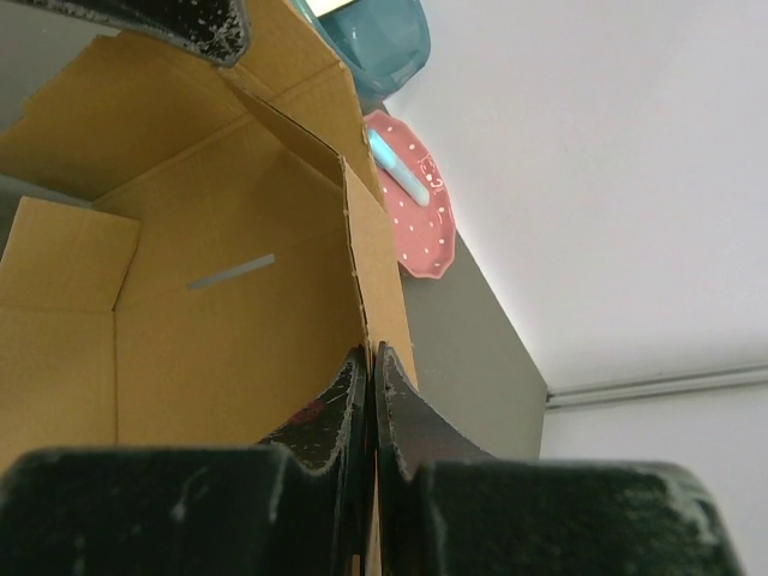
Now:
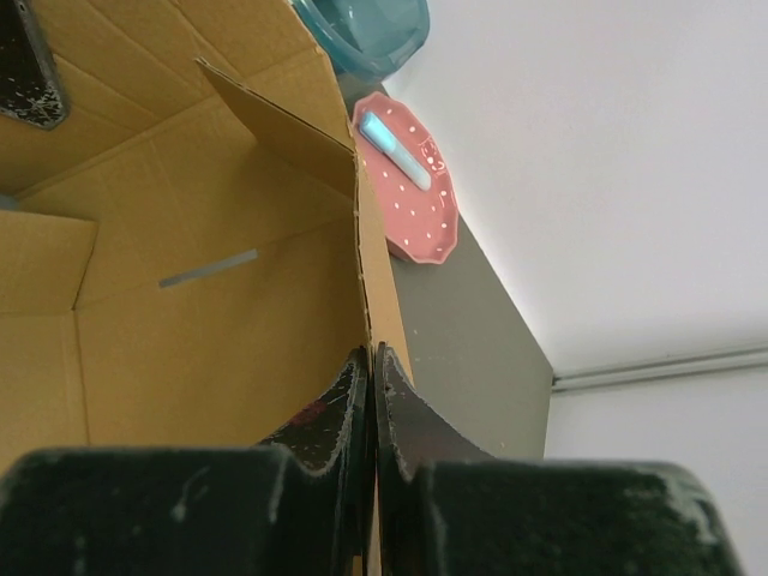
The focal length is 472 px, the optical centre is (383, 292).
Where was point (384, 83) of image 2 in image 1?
[385, 102]
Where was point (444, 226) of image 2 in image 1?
[442, 241]
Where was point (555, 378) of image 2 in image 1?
[548, 395]
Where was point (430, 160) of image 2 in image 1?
[428, 177]
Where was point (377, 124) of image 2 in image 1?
[378, 140]
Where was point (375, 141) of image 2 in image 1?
[375, 157]
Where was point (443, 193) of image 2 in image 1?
[441, 210]
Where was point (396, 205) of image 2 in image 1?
[395, 221]
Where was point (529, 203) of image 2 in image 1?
[525, 221]
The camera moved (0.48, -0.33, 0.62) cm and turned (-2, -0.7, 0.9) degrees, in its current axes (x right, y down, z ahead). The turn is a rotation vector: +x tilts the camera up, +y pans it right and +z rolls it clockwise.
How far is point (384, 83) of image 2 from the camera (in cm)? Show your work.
In image 1: (385, 102)
Lens distortion: small
Without the rotation = (385, 102) rotated by (2, 0.7, -0.9) degrees = (388, 83)
Disparity in x = 388 - 384 = 4 px, too small to triangulate
Depth by eye: about 58.6 cm
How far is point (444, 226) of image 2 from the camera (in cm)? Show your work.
In image 1: (442, 241)
Lens distortion: small
Without the rotation = (442, 241) rotated by (2, 0.7, -0.9) degrees = (447, 223)
Disparity in x = 447 - 444 = 3 px, too small to triangulate
Depth by eye: about 57.4 cm
